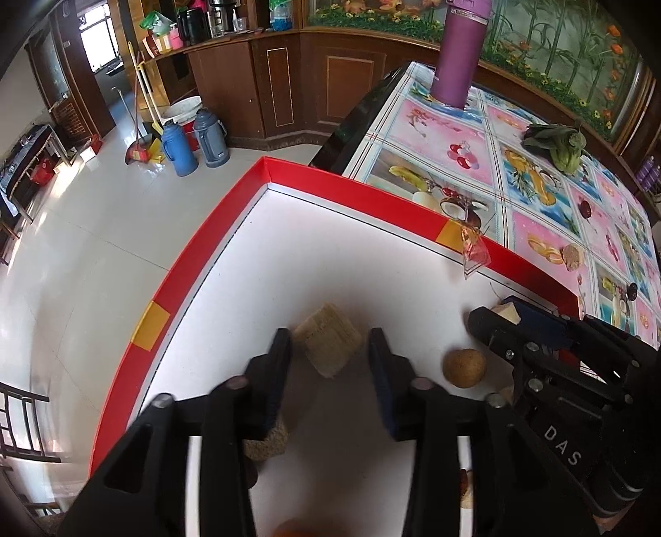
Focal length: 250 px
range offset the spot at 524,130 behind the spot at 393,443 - 18.9cm.
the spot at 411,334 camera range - 13.3cm.
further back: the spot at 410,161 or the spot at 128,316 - The spot at 128,316.
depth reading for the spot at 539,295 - 14.4cm.
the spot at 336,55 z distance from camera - 86.0cm.
